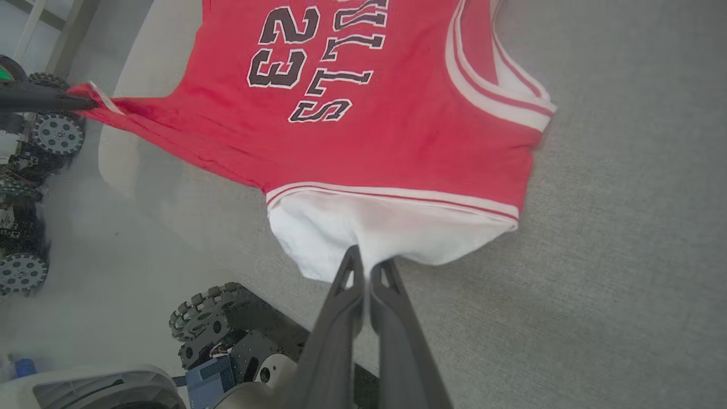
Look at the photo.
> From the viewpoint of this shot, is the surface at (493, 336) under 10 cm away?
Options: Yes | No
No
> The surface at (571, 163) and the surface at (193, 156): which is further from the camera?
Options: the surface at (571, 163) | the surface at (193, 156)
the surface at (193, 156)
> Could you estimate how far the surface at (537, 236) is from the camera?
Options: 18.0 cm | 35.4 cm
18.0 cm
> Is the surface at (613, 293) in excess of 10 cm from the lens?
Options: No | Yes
Yes
